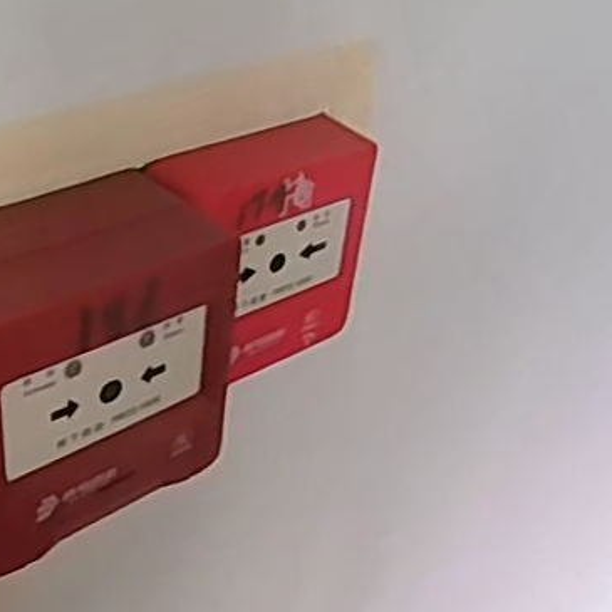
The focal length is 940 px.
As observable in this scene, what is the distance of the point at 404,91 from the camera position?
114.3 centimetres

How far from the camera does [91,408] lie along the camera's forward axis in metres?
0.26

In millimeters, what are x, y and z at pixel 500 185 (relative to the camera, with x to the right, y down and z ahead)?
(236, -148, 1171)

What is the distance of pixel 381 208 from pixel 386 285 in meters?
0.10

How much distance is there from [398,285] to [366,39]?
0.92 metres

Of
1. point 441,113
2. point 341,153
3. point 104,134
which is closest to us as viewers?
point 104,134

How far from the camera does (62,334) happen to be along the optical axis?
23.6cm

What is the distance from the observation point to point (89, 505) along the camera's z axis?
0.905 ft

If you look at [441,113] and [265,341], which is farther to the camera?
[441,113]

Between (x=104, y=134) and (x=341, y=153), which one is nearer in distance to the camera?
(x=104, y=134)

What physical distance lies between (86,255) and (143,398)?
0.171 feet

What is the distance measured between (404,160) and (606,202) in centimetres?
24.5

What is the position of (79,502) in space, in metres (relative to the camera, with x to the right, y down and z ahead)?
(-0.067, 0.058, 0.273)

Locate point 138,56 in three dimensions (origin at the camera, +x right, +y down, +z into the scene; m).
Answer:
(-0.052, -0.077, 0.283)

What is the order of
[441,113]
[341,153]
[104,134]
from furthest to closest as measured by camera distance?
[441,113] → [341,153] → [104,134]

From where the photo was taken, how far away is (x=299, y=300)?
35.9 cm

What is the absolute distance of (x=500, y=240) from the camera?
1.20 meters

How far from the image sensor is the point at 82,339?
9.47 inches

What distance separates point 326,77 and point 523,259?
88.3 cm

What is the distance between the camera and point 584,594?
1360 millimetres

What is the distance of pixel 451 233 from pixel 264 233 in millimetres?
920

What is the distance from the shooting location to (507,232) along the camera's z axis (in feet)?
3.91

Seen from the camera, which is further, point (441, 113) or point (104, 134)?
point (441, 113)
